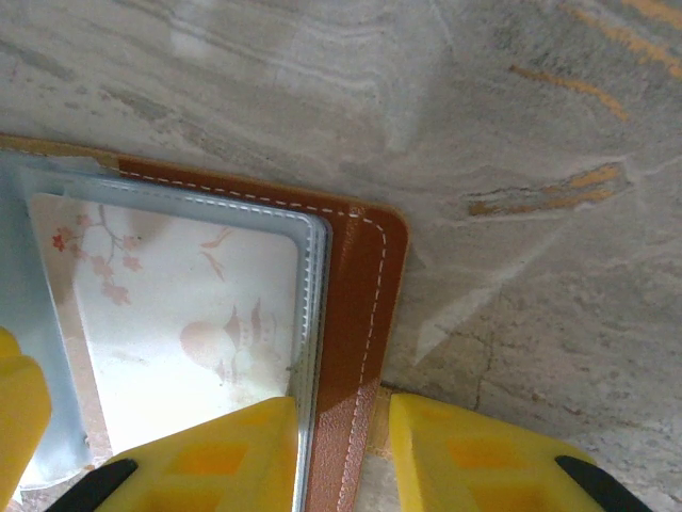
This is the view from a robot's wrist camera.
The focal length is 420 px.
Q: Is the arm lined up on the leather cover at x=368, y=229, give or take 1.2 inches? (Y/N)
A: N
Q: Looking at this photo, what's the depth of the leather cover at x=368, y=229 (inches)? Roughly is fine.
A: 3 inches
